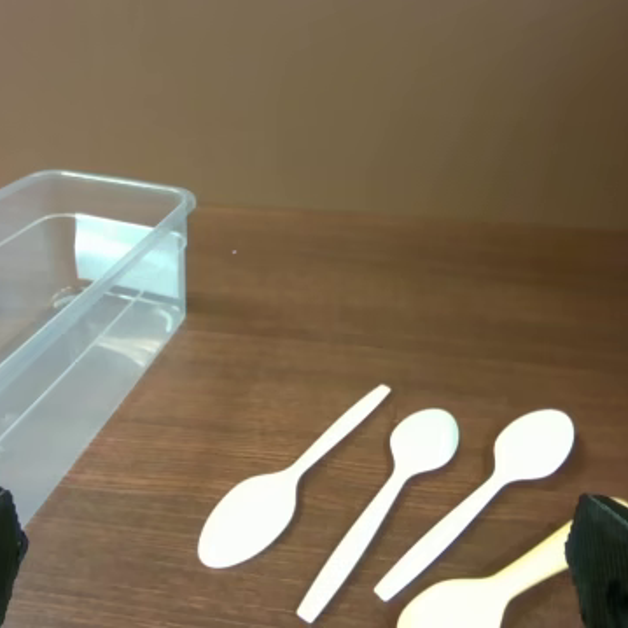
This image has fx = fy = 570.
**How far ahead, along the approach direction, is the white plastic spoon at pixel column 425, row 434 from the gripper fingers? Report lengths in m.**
0.218

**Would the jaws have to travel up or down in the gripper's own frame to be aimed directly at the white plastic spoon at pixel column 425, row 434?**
down

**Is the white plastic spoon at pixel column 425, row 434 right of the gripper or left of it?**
right

